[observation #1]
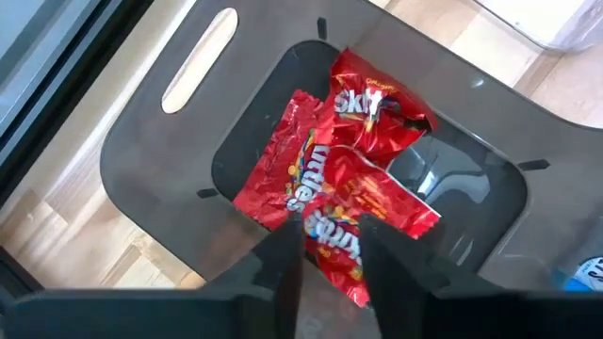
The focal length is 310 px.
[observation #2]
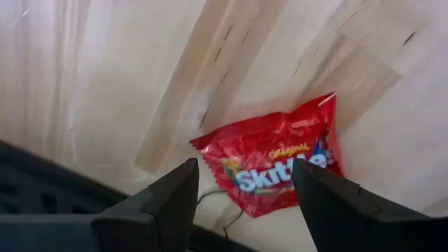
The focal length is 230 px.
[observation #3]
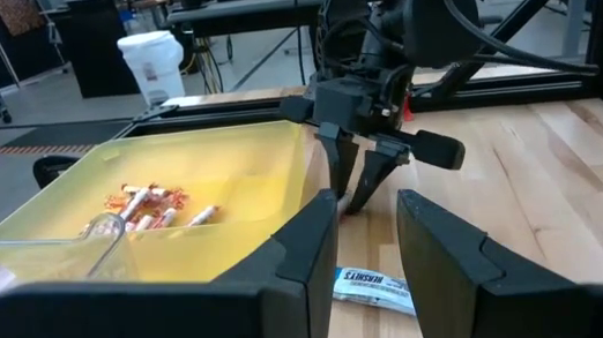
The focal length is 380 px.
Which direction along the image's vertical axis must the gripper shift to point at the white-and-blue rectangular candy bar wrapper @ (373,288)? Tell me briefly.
Move down in the image.
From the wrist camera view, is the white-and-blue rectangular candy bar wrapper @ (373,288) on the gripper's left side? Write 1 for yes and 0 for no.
0
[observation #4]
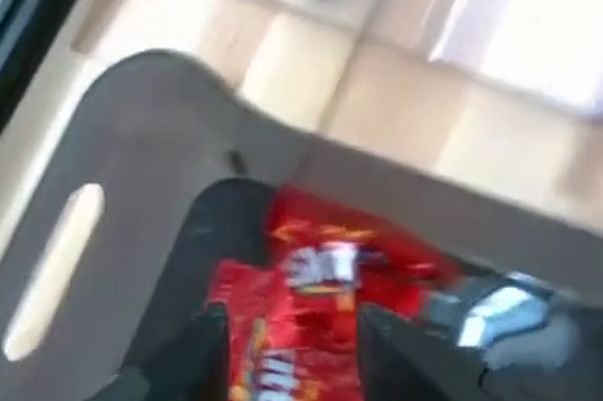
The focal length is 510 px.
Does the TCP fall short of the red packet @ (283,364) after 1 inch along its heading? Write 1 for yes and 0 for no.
1
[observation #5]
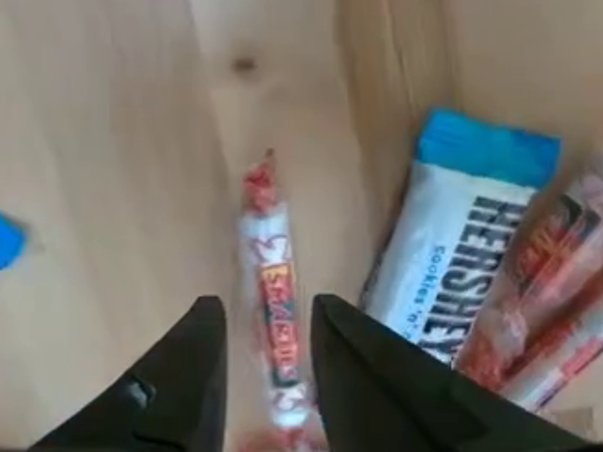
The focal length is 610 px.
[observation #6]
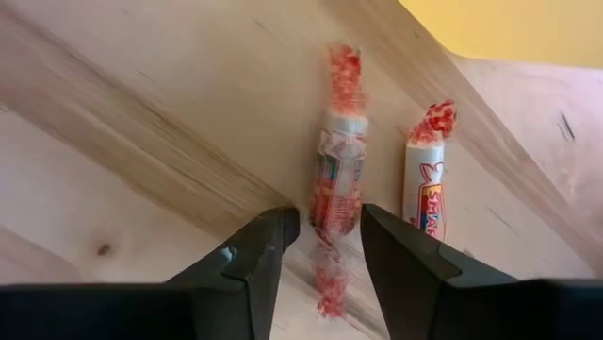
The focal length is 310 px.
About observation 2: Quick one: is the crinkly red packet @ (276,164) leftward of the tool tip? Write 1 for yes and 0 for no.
0
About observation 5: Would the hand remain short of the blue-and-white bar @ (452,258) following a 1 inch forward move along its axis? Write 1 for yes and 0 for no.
1
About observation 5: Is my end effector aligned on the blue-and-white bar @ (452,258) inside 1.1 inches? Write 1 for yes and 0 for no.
0
